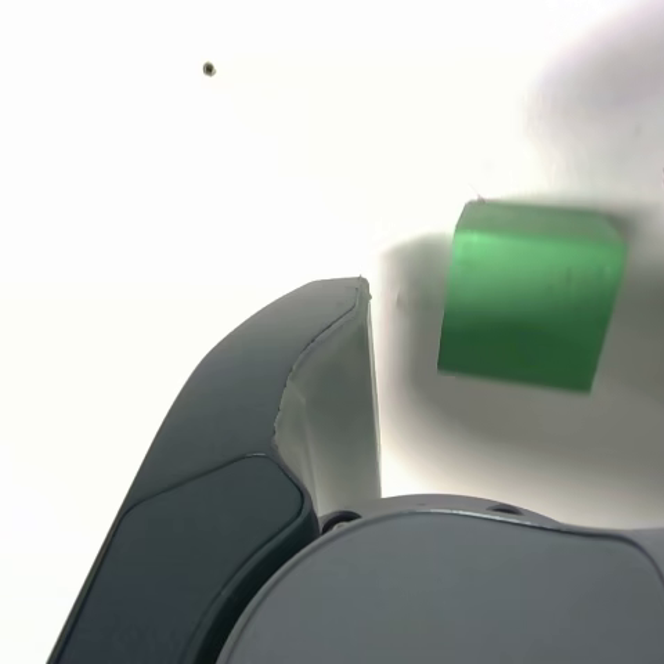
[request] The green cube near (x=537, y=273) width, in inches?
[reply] 1.5 in
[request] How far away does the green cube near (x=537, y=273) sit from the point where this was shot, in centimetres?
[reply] 13.0 cm
